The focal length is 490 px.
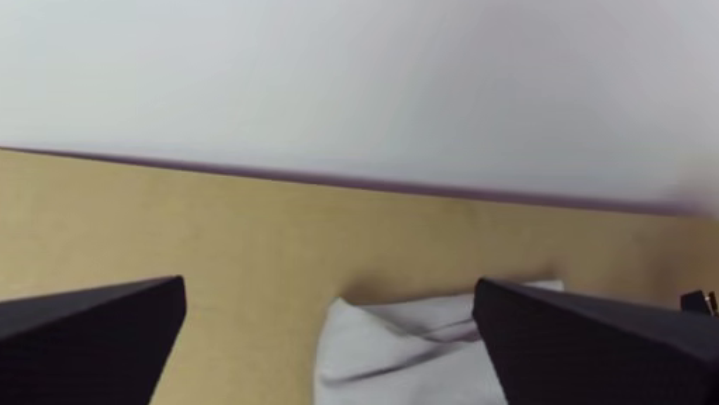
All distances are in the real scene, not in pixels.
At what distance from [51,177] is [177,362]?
23.1 centimetres

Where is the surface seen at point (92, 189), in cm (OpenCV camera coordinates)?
(-26.9, -1.0, 43.9)

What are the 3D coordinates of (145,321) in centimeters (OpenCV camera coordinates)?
(-4.0, 2.3, 8.4)

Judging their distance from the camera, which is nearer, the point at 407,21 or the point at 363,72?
the point at 407,21

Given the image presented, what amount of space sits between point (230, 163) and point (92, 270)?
183 mm

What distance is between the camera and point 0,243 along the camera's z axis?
37.9 cm

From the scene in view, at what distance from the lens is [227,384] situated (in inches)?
15.54

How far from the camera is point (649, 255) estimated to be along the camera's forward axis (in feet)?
2.046

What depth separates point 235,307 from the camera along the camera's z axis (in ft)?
1.414

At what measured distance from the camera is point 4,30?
29.4 cm

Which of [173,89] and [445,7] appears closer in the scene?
[445,7]

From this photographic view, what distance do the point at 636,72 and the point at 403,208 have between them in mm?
295

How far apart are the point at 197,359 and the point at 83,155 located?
248mm

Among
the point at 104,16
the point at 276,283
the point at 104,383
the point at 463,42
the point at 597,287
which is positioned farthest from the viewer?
the point at 597,287

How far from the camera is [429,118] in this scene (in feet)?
1.534

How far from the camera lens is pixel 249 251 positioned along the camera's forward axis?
463 millimetres

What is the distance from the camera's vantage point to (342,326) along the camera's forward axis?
0.415m

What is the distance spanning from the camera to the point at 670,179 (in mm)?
650

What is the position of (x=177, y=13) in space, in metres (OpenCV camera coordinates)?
(-0.132, -0.137, 0.319)

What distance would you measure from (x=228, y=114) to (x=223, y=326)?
195 mm

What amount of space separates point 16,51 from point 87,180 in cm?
16.2

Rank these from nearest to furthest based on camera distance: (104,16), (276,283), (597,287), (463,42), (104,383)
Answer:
(104,383)
(104,16)
(463,42)
(276,283)
(597,287)

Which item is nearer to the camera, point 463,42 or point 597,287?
point 463,42
